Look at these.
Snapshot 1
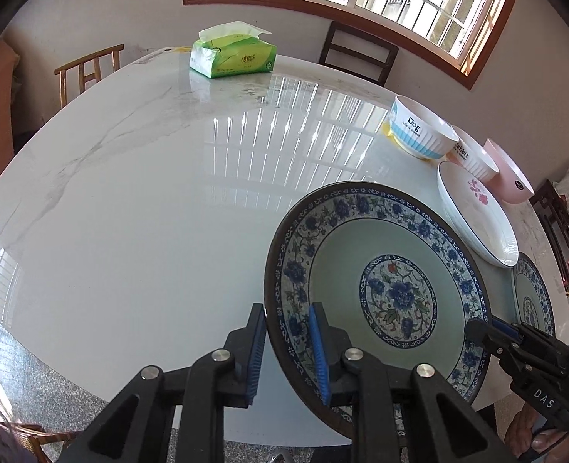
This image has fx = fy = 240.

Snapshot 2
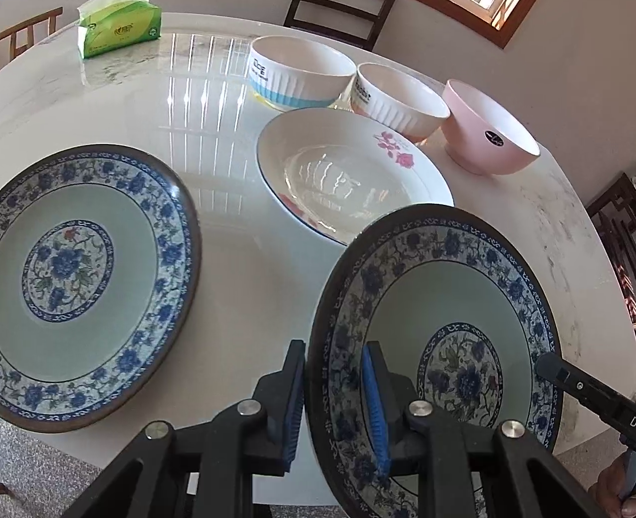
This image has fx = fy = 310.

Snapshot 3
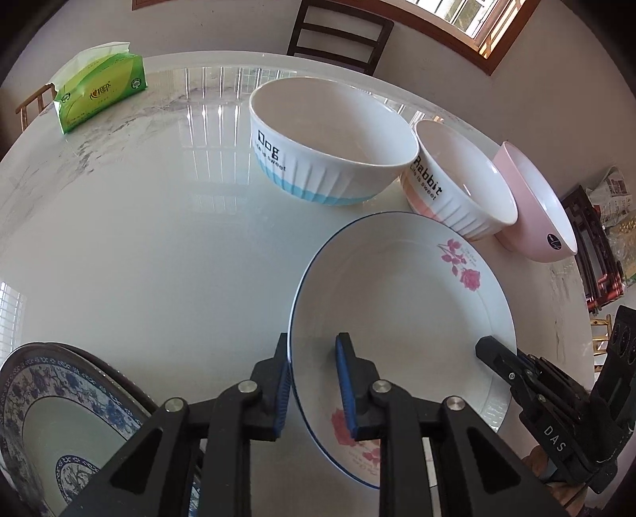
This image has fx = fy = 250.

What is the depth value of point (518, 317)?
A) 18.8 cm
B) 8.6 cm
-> A) 18.8 cm
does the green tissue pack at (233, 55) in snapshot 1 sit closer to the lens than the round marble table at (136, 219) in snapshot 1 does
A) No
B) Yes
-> A) No
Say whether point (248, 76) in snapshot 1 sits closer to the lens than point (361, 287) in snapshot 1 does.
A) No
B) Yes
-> A) No
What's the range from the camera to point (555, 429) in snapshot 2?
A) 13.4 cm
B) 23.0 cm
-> A) 13.4 cm
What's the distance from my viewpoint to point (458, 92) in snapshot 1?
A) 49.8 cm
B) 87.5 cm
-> B) 87.5 cm
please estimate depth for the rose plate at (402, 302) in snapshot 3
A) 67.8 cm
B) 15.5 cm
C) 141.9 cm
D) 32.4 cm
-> B) 15.5 cm
